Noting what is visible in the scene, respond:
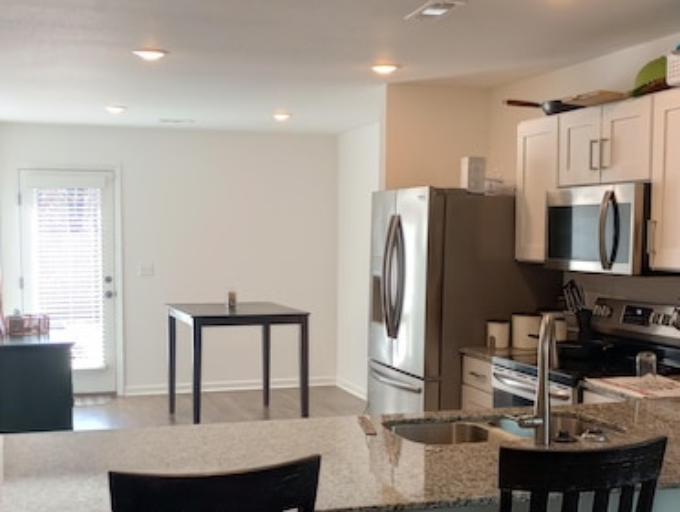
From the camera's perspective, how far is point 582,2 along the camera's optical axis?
3.59 metres

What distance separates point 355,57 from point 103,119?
3.40 m

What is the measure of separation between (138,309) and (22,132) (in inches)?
69.4

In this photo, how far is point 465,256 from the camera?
15.7 ft

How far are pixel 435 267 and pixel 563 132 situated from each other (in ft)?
3.04

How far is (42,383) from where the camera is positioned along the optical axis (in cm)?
517

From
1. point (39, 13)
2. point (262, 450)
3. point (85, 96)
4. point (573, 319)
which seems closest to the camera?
point (262, 450)

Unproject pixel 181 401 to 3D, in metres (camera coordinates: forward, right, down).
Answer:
(7.78, -1.36, 1.25)

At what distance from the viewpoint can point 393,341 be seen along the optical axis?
5.06 metres

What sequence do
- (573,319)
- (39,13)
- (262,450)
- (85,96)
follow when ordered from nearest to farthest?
(262,450) < (39,13) < (573,319) < (85,96)

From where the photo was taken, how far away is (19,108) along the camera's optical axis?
679cm

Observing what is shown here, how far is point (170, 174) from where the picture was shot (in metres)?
8.08

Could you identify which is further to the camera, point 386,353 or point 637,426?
point 386,353

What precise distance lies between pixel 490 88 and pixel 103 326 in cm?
414

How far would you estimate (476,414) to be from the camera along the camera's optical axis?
305 centimetres

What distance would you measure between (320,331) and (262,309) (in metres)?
1.85

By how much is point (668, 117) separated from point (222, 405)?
4.82 m

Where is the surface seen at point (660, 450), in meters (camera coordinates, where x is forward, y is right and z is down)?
(1.87, 0.66, 0.40)

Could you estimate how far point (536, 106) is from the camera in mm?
4830

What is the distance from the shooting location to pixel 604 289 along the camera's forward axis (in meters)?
4.64

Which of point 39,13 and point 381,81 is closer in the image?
point 39,13

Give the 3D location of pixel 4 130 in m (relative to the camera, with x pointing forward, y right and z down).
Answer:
(7.69, -2.79, -1.03)

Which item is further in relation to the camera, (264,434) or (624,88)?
(624,88)
